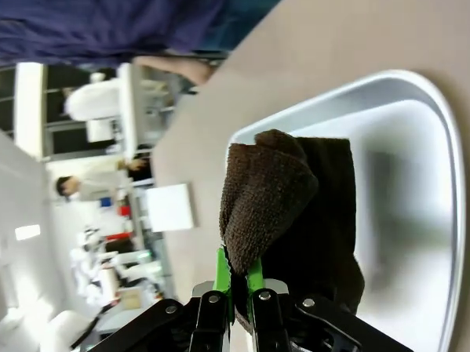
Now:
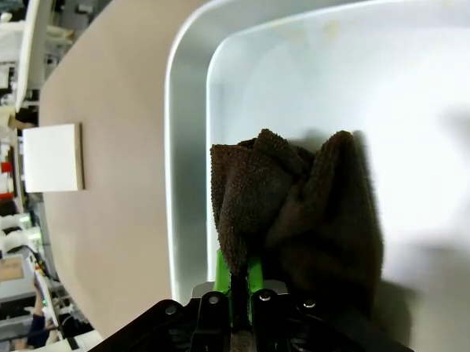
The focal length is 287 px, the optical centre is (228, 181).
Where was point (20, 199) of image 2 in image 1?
[140, 238]
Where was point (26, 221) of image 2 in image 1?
[145, 257]
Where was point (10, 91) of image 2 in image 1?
[115, 142]
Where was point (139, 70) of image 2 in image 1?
[219, 155]
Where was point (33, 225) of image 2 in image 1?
[153, 259]
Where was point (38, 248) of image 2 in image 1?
[158, 279]
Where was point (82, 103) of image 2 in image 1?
[188, 169]
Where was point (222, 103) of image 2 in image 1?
hidden
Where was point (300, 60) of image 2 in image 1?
hidden
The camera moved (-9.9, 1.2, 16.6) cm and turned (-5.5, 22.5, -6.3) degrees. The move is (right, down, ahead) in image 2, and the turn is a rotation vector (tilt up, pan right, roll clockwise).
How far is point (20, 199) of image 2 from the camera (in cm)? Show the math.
Same point in image 1: (140, 238)
Lens distortion: too large to triangulate
Depth by eye ≈ 161.5 cm
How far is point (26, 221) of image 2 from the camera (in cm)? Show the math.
Same point in image 1: (145, 257)
Lens distortion: too large to triangulate
Depth by eye ≈ 198.1 cm
